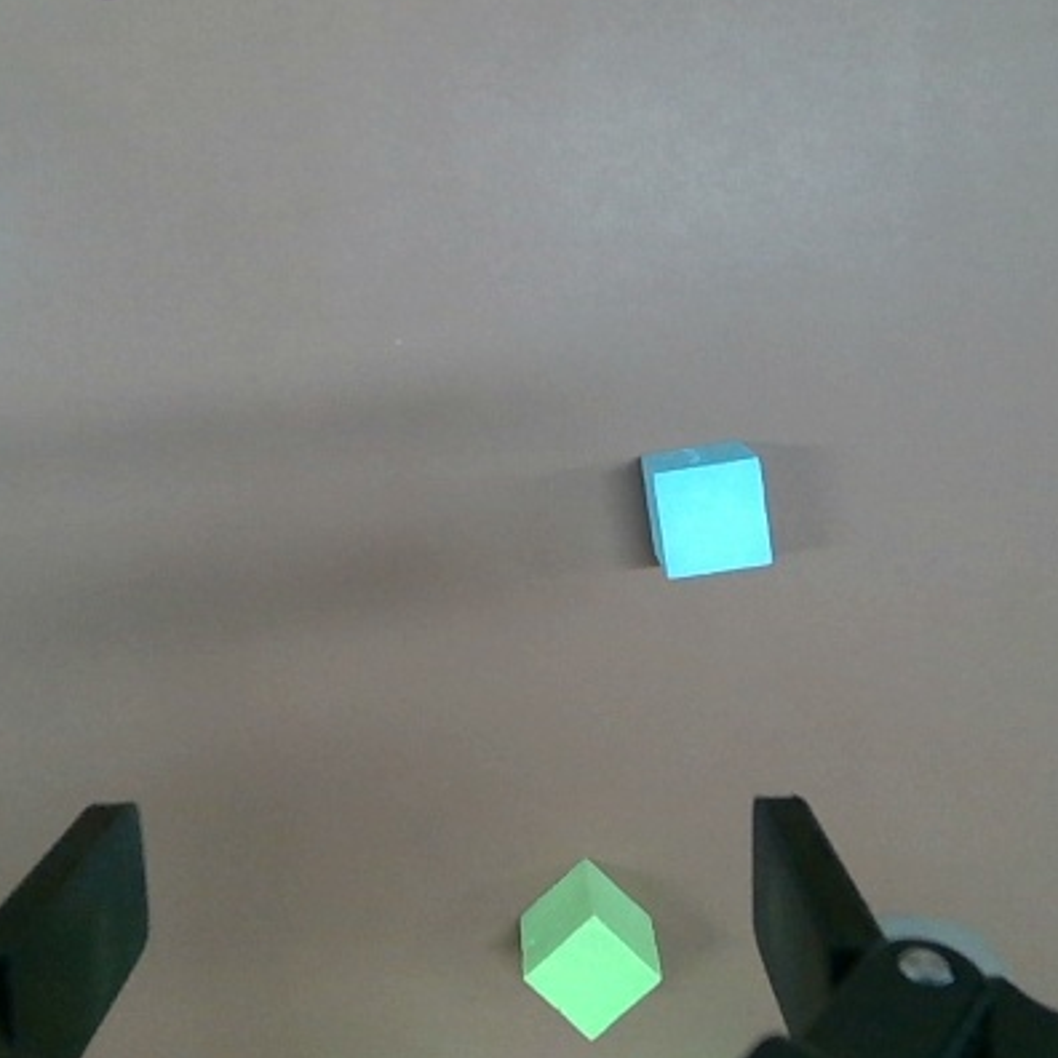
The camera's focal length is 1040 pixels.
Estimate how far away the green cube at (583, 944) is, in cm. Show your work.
Real size ≈ 8.2 cm
Endpoints: (539, 900), (639, 1000)
Size in pixels = √((639 - 539)² + (1000 - 900)²) = 141 px
Distance from the camera = focal length × real size / size in pixels = 1040 × 8.2 / 141 = 60.5 cm
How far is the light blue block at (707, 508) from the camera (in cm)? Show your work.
Real size ≈ 6.4 cm
Endpoints: (649, 517), (765, 501)
Size in pixels = √((765 - 649)² + (517 - 501)²) = 117 px
Distance from the camera = focal length × real size / size in pixels = 1040 × 6.4 / 117 = 56.9 cm
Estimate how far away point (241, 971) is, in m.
0.675
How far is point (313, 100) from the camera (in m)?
0.587
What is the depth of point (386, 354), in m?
0.610
